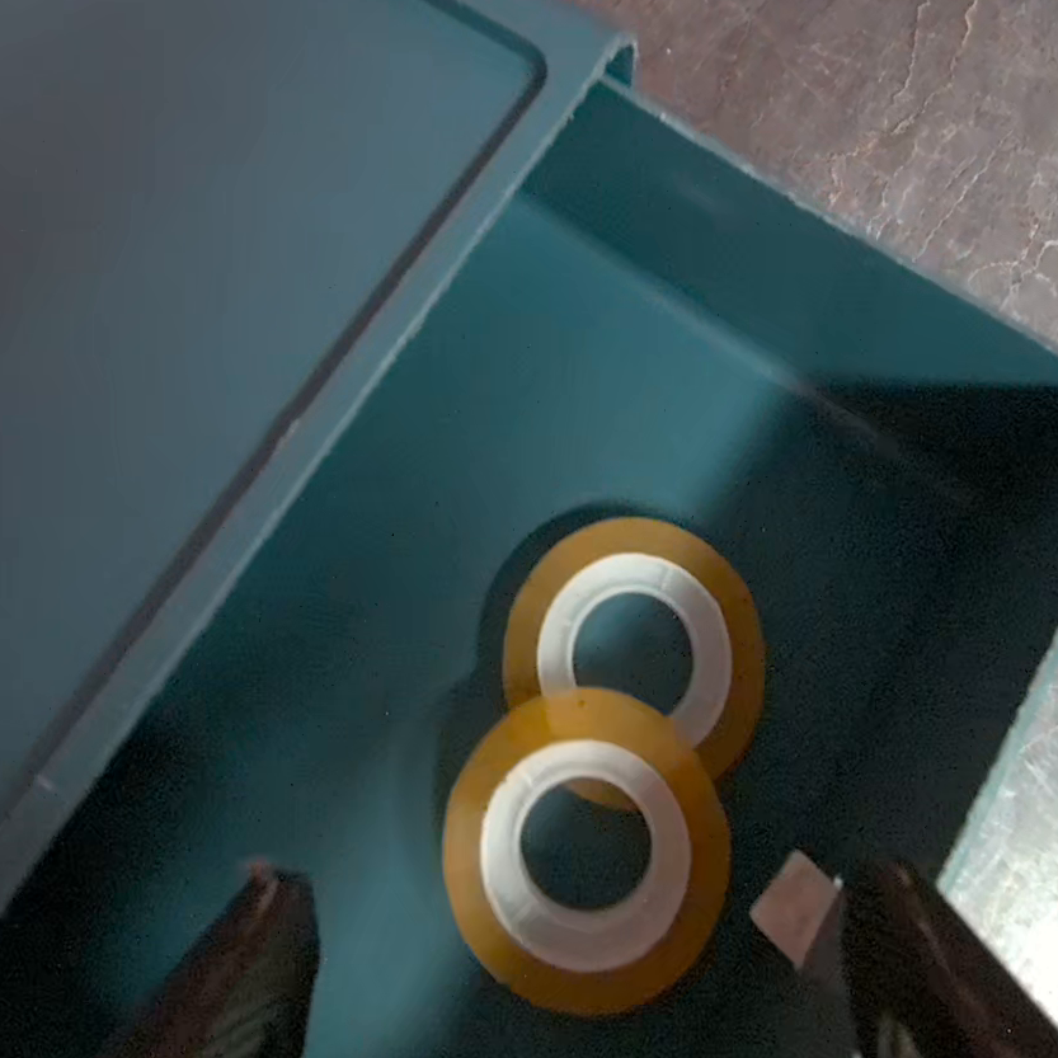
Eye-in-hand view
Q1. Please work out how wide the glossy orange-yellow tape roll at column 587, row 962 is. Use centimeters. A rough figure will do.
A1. 5 centimeters

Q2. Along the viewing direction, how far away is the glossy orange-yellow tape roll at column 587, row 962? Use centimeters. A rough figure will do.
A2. 16 centimeters

